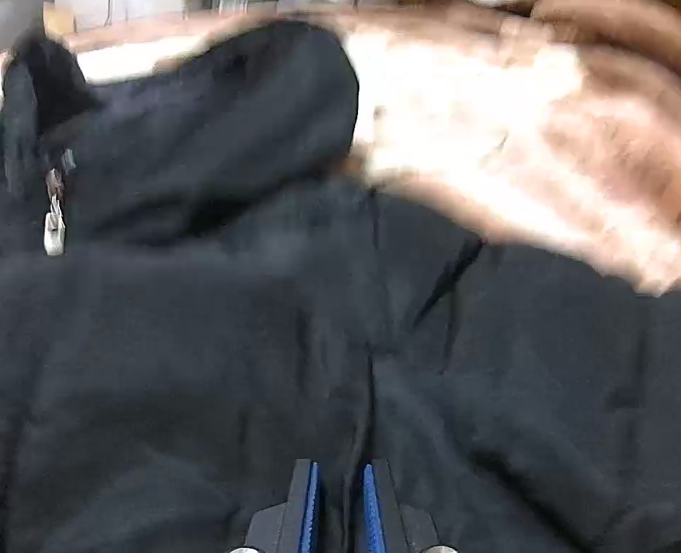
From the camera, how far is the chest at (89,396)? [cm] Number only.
12.4
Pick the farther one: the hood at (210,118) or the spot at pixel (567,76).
spot at pixel (567,76)
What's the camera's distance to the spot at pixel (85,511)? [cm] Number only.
10.4
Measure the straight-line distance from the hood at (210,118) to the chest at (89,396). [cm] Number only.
17.5
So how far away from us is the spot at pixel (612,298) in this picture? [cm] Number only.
17.7
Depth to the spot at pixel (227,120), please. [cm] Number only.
23.6
